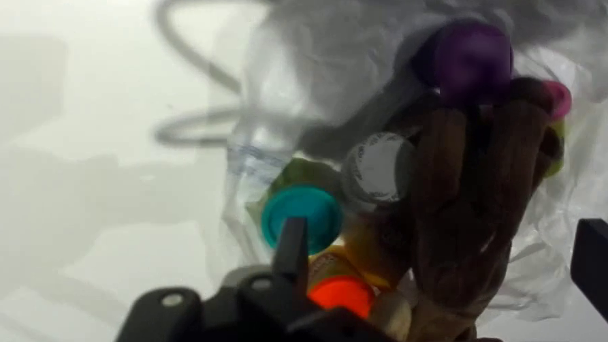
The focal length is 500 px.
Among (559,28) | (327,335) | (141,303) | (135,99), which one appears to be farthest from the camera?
(135,99)

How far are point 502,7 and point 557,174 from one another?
5.97 inches

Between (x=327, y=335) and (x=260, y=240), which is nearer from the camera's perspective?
(x=327, y=335)

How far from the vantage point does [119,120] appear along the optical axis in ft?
1.090

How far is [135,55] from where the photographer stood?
12.44 inches

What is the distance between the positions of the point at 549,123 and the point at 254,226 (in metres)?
0.191

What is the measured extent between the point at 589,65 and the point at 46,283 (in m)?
0.404

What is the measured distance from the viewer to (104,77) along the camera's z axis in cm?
32.0

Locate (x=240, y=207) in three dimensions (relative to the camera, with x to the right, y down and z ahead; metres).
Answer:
(-0.039, 0.023, 0.317)

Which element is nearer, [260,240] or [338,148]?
[260,240]

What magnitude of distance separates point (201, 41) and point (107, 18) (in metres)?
0.054

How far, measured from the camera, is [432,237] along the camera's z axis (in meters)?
0.285

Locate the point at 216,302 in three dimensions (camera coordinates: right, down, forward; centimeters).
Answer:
(-2.0, 3.1, 11.9)

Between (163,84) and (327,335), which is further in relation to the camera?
(163,84)

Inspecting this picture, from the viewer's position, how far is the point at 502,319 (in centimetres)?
43.3

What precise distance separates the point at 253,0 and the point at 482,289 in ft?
0.724

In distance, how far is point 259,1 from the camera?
1.013ft

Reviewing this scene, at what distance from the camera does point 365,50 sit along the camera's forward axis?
1.003 feet

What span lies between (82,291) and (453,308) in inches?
10.52

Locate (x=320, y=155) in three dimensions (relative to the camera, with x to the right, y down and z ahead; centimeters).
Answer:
(1.2, -1.1, 34.7)

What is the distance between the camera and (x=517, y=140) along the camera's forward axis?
0.274 m

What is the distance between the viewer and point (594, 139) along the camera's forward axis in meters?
0.342

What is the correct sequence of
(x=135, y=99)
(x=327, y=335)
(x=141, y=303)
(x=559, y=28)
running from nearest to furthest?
(x=327, y=335) → (x=141, y=303) → (x=559, y=28) → (x=135, y=99)
